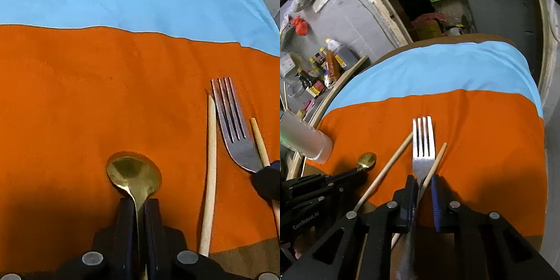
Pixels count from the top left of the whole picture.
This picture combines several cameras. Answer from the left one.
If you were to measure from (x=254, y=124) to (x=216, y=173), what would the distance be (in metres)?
0.05

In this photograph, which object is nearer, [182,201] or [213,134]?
[182,201]

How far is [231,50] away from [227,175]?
0.380 feet

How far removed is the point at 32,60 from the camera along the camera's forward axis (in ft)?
0.47

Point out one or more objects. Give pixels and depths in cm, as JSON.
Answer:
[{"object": "gold spoon", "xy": [134, 174], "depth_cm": 12.8}, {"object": "fork", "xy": [231, 125], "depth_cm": 16.5}, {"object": "orange cloth", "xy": [13, 121], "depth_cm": 12.5}]

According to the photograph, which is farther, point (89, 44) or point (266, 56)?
point (266, 56)

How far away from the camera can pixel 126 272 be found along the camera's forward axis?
7.5 centimetres

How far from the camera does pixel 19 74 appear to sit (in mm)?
138

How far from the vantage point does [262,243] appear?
0.13 m

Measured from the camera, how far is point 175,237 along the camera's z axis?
0.09 m

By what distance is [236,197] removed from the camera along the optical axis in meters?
0.14

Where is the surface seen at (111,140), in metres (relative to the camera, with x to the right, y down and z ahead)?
(-0.015, 0.000, 0.136)

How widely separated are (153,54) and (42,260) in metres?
0.14

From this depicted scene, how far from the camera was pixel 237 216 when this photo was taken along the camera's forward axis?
0.13m

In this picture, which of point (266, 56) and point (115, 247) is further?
point (266, 56)

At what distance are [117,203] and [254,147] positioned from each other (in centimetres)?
9.8

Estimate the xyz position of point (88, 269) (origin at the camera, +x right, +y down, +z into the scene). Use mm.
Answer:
(-16, 40, 72)

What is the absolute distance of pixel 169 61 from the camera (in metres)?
0.18
